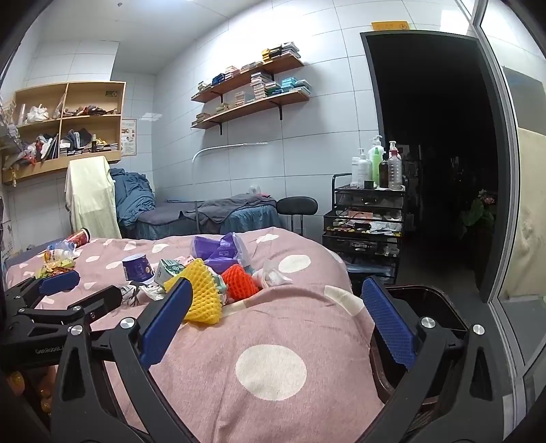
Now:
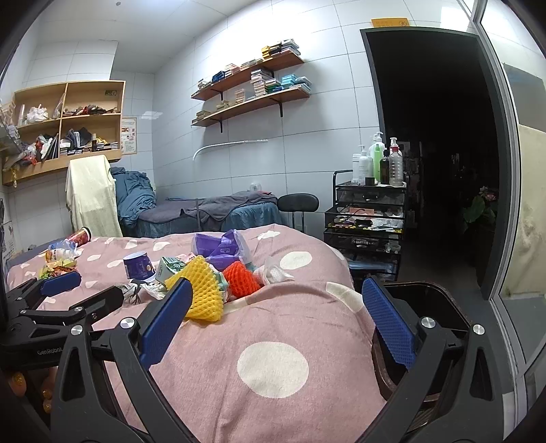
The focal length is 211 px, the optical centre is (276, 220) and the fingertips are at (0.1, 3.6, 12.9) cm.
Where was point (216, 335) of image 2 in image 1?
[215, 338]
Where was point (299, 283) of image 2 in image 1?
[298, 287]
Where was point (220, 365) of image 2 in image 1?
[218, 367]
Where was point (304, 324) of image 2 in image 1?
[303, 327]
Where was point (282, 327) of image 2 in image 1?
[281, 330]
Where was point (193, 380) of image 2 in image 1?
[192, 382]
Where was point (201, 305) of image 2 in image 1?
[200, 308]
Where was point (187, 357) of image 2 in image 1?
[185, 359]
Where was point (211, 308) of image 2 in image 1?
[209, 310]
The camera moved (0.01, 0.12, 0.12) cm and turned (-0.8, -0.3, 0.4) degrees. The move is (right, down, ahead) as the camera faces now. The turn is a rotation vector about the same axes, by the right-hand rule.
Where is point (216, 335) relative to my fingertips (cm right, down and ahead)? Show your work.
Same point in image 1: (215, 338)
Lens distortion: too large to triangulate
Depth by eye ~ 20.9 cm
Right of the camera ~ -6.9 cm
Down from the camera ~ 13.3 cm
From the fingertips = (right, down, depth) - fingertips = (-6.9, 13.3, 20.9) - (0.1, 3.6, 12.9) = (-7.0, 9.7, 8.0) cm
If I closed now, would that point be between the fingertips? no
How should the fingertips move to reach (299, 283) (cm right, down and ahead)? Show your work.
Same point in image 1: (298, 287)
Lens distortion: small
Without the rotation = (298, 287) rotated by (0.8, 0.3, -0.4) degrees = (299, 284)
Shift in y = 284 - 283 = 1 px, too small to triangulate
Depth by eye ~ 31.2 cm
Right of the camera ~ 3.5 cm
Down from the camera ~ 9.7 cm
From the fingertips = (right, down, depth) - fingertips = (3.5, 9.7, 31.2) - (0.1, 3.6, 12.9) = (3.4, 6.1, 18.3) cm
If I closed now, would that point be between the fingertips? no
